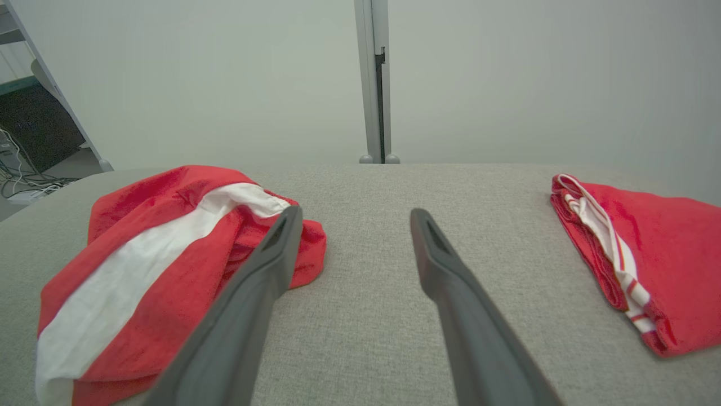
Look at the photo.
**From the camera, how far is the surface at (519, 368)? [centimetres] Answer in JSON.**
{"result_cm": 5.5}

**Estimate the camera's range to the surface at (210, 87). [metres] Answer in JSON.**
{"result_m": 0.718}

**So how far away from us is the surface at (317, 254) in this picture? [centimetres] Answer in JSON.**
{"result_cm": 24.5}

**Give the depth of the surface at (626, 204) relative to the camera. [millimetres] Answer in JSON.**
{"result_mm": 264}

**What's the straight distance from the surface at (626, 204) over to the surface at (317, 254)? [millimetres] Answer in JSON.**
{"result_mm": 308}

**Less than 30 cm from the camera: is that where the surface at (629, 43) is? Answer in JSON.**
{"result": false}

